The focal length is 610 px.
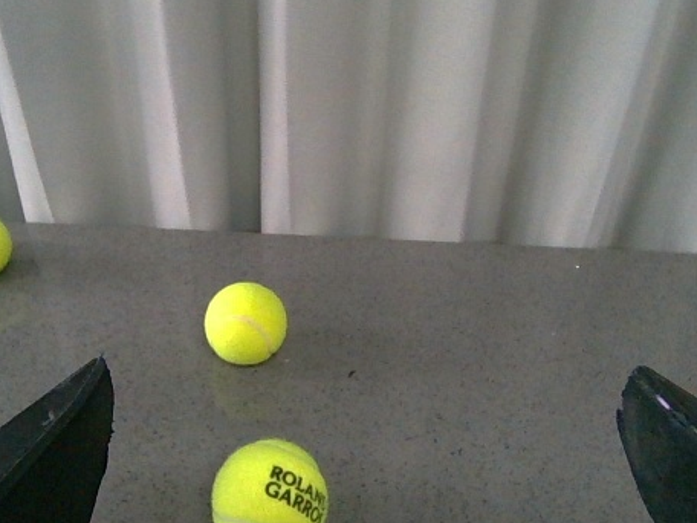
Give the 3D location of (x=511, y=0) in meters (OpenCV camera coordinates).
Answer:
(0.156, -0.250, 0.585)

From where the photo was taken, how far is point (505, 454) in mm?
443

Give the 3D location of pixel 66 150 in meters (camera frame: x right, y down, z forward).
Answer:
(-0.309, -0.122, 0.643)

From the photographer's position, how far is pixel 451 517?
15.53 inches

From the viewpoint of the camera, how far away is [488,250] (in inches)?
27.43

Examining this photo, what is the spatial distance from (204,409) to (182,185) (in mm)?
291

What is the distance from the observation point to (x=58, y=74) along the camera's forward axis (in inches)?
23.45

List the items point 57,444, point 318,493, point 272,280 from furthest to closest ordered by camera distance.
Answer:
point 272,280 > point 318,493 > point 57,444

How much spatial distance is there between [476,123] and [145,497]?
469mm

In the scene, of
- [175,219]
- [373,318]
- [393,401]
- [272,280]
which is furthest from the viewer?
[175,219]

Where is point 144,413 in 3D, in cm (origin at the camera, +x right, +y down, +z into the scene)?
(-15.2, 11.3, 44.5)

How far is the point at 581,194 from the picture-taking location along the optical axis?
684mm

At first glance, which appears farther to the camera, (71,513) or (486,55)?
(486,55)

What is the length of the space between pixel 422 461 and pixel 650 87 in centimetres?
45.1

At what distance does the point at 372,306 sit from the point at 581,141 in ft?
0.947

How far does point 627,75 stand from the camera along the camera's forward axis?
1.965 ft

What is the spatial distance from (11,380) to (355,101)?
16.37 inches

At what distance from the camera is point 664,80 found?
2.105 ft

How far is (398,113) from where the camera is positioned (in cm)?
64.6

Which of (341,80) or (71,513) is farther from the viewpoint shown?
(341,80)

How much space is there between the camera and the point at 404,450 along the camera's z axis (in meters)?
0.439

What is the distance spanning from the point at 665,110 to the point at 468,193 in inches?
8.82
